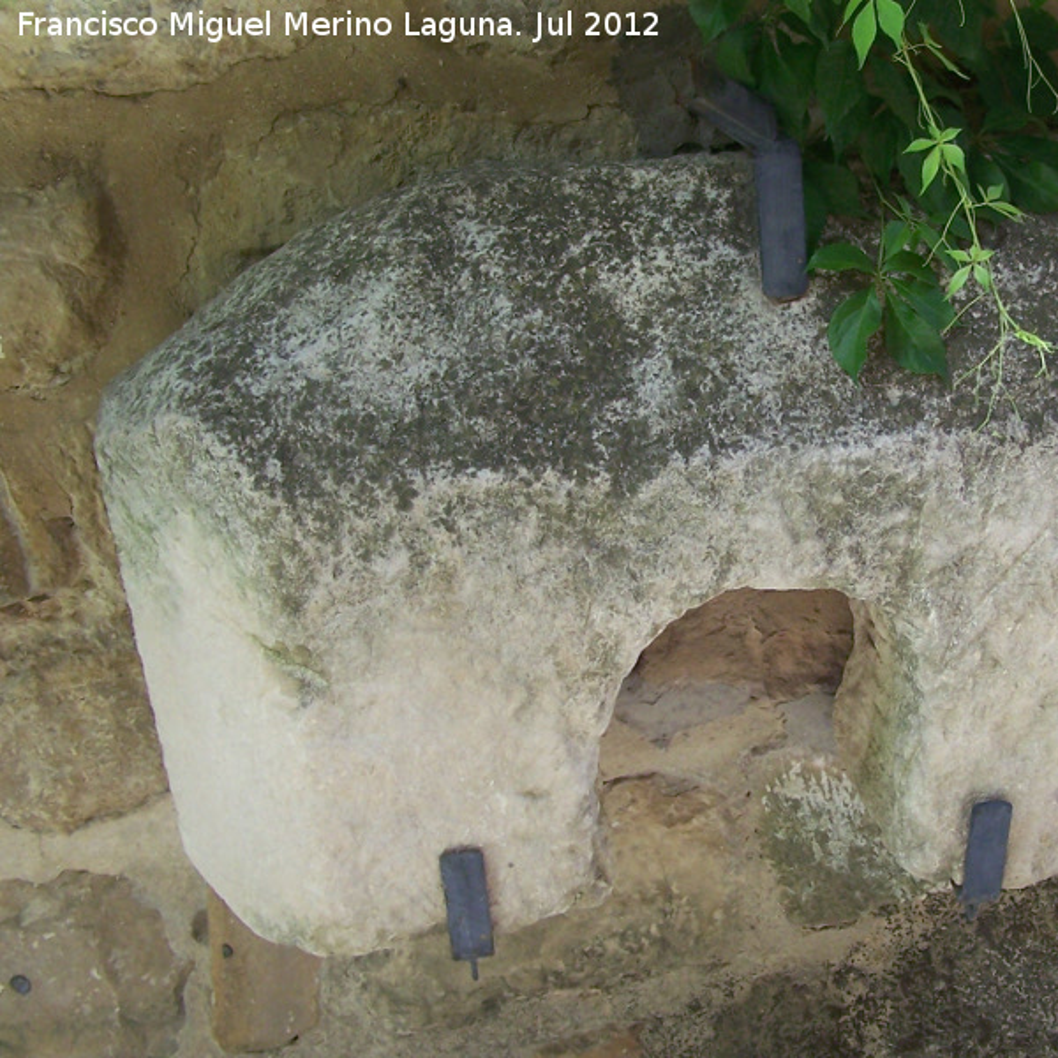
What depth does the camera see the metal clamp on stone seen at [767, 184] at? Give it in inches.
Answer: It's 51.2 in away.
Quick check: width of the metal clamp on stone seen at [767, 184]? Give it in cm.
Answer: It's about 3.1 cm across.
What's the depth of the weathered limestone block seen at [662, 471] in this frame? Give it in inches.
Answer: Approximately 50.6 in.
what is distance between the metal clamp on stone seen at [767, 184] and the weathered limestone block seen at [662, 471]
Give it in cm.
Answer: About 19.2 cm apart.
